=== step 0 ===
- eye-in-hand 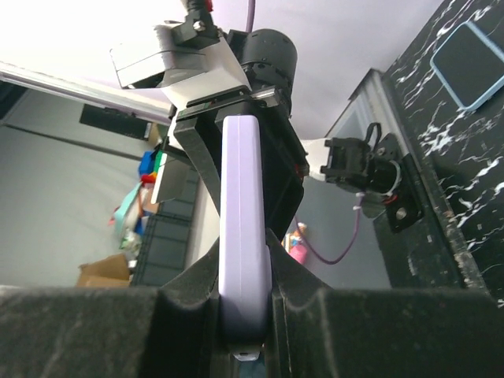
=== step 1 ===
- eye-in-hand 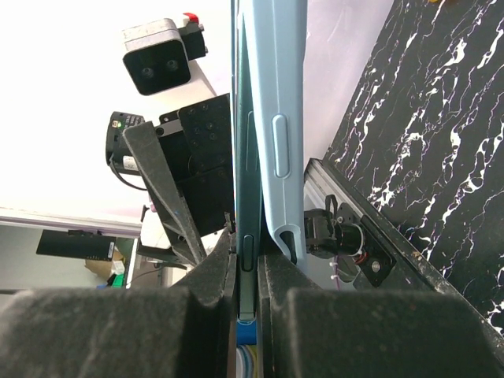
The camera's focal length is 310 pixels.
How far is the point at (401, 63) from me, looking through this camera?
0.60 m
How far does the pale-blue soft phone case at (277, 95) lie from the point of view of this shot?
0.07 m
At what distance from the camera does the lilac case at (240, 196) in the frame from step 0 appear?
0.09 m
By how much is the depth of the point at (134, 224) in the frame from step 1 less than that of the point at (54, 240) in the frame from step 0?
1.72 m
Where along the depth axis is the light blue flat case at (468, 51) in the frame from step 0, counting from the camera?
0.46 m
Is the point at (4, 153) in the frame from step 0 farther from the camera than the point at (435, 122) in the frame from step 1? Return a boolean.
true
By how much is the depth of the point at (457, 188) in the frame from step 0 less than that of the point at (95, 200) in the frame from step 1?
0.37 m
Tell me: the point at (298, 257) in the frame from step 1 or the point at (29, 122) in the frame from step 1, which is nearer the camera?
the point at (298, 257) in the frame from step 1
